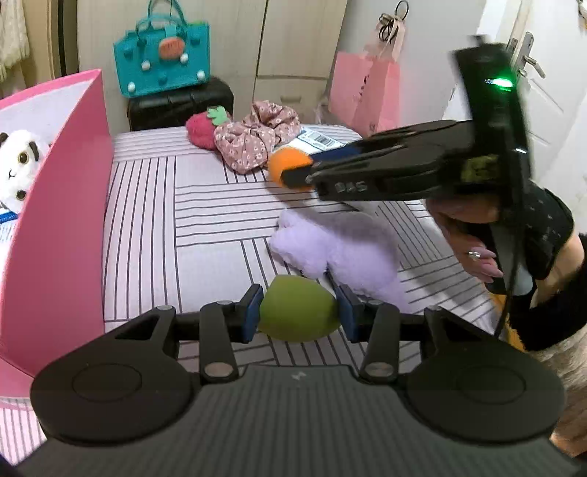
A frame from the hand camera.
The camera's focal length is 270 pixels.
* **farther from lens, the spot at column 476, row 360 or the spot at column 143, row 200:** spot at column 143, row 200
* **distance between the spot at column 143, row 200 and the spot at column 367, row 117 (inches):** 30.7
* **distance camera to the spot at column 278, row 345 (inches):** 6.8
